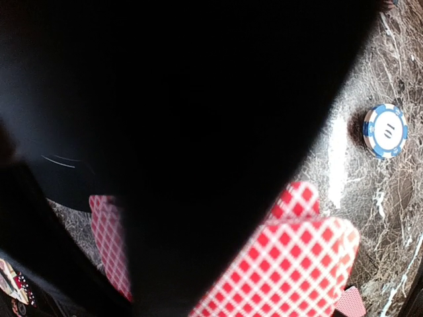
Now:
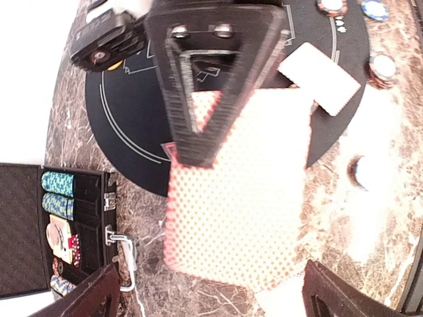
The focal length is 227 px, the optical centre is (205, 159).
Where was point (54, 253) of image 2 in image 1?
[9, 295]
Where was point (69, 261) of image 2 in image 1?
[26, 302]
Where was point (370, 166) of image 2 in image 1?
[385, 123]
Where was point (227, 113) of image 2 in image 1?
moved
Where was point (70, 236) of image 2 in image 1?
[14, 275]
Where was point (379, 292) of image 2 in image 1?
[395, 271]
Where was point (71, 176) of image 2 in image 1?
out of view
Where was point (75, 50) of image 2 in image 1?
moved
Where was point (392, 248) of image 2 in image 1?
[409, 221]
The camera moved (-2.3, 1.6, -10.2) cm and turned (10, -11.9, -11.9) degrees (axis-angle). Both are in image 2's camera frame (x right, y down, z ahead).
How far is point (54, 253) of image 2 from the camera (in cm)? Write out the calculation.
Same point in image 1: (9, 295)
Lens distortion: too large to triangulate
Estimated depth: about 38.3 cm
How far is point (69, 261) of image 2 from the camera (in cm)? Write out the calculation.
Same point in image 1: (26, 302)
Lens distortion: too large to triangulate
Estimated depth: about 36.1 cm
